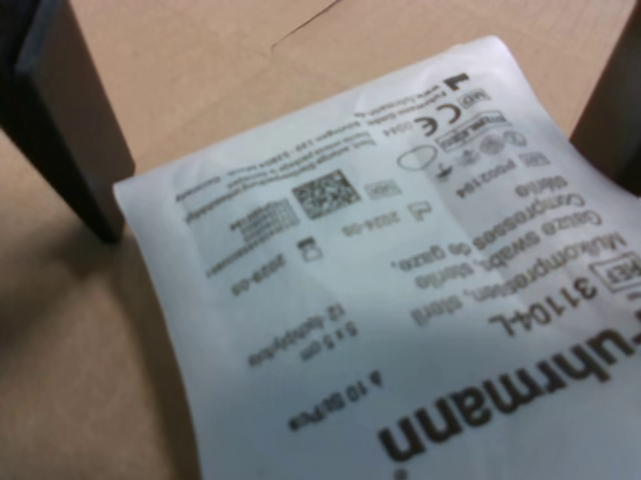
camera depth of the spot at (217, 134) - 144 mm
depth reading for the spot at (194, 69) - 160 mm
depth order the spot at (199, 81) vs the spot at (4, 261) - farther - The spot at (199, 81)
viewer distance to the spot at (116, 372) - 99 mm
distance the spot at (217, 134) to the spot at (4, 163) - 45 mm
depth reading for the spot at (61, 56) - 86 mm
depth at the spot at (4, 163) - 124 mm
